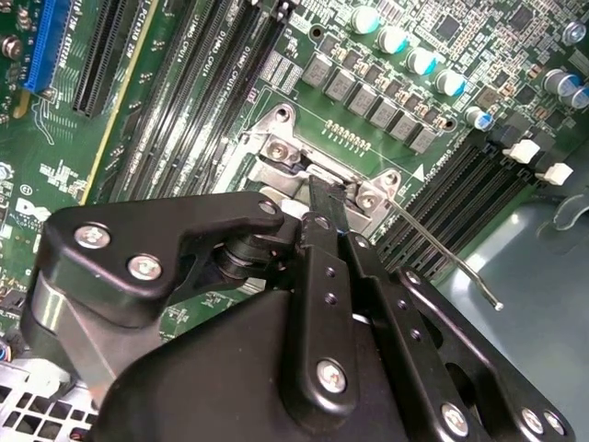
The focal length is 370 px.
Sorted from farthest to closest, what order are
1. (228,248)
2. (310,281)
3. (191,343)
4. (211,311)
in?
(211,311) → (228,248) → (310,281) → (191,343)

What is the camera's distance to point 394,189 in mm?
165

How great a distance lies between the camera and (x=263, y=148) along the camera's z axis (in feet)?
0.49

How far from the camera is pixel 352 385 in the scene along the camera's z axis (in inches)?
2.52

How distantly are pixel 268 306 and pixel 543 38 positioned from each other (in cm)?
14.3

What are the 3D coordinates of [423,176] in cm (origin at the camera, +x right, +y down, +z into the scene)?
(5.9, -1.9, 16.3)

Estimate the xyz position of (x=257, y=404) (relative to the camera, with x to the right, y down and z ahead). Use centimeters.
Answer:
(-0.6, 3.0, 5.9)

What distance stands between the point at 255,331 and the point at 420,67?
11.1cm

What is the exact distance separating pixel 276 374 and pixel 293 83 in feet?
0.36

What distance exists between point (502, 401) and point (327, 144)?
0.11 metres

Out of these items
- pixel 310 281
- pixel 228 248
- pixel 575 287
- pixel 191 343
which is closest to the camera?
pixel 191 343

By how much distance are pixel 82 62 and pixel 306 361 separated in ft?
0.45

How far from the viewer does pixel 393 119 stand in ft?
0.48

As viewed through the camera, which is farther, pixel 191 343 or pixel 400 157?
pixel 400 157

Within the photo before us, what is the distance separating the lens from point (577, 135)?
15.5cm

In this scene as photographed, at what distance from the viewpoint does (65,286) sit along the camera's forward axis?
0.216 ft

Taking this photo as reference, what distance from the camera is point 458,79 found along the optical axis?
134mm

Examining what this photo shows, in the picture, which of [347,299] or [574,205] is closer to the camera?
[347,299]

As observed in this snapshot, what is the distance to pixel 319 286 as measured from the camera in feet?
0.28

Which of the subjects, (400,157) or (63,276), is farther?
(400,157)

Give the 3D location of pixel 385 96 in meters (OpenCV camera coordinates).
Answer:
(0.036, -0.049, 0.144)

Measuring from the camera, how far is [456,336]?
103 mm

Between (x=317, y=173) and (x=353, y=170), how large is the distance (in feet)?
0.06
